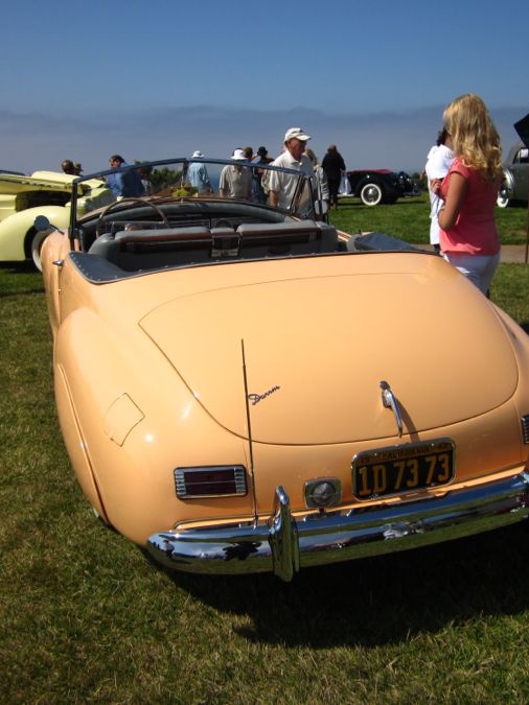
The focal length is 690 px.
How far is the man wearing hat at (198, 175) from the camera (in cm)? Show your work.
Edge pixels: (194, 151), (208, 195)
Actual size ≈ 29.7 cm
Size in the image = √((208 - 194)² + (195 - 151)²) = 46 px
Distance from the camera = focal length · actual size / size in the image = 690 · 29.7 / 46 = 445.5 cm
